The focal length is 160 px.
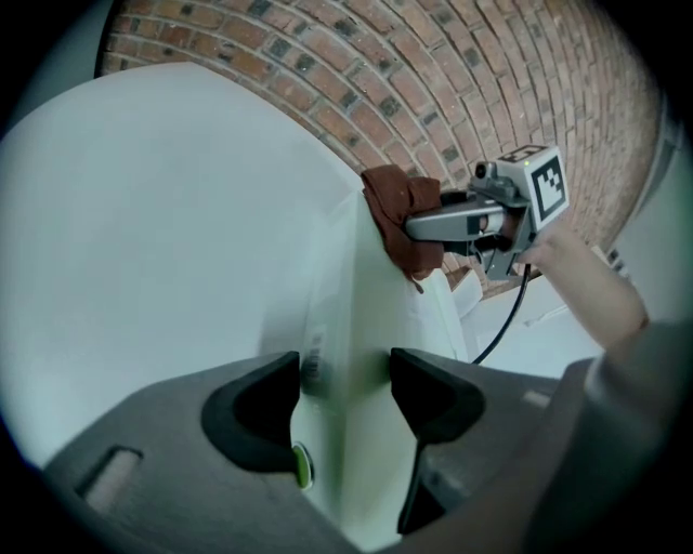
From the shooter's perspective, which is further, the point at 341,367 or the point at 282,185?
the point at 282,185

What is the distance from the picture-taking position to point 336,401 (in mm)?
66

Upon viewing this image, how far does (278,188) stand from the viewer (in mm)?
171

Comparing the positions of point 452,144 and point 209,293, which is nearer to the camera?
point 209,293

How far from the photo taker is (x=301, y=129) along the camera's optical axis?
28.5 centimetres

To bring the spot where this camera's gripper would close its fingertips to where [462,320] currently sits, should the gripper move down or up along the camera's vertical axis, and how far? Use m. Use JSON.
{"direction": "down", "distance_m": 0.297}

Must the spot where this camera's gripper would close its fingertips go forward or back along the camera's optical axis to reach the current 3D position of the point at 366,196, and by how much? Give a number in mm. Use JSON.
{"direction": "forward", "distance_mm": 53}

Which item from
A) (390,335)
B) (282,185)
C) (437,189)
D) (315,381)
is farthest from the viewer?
(282,185)

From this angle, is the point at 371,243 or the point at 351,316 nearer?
the point at 351,316

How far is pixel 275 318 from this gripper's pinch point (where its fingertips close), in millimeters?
64

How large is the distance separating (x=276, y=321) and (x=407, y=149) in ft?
1.539

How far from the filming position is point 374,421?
71 millimetres

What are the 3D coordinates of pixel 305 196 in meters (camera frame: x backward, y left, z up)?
(-0.202, 0.052, 0.104)

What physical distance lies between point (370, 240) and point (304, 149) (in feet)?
0.844

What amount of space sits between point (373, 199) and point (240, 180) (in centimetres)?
13.8

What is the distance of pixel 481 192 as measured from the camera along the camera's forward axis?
0.147m

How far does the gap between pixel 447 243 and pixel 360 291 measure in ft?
0.579

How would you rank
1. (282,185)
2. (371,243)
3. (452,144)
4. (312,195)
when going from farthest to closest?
(452,144), (312,195), (282,185), (371,243)

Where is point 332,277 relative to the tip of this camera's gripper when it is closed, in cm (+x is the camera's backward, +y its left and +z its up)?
(-0.4, 1.7, 5.1)

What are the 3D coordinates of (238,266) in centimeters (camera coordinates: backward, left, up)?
(-11.1, 8.0, 0.6)

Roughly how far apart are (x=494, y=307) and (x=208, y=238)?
4.743ft

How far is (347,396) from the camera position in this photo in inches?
2.76

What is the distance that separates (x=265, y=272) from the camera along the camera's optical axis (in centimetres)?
12.6

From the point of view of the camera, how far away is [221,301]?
0.093 meters

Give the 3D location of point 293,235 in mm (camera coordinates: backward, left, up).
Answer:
(-162, 53, 40)

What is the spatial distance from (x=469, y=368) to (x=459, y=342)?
27.06 inches

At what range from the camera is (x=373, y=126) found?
0.299 m
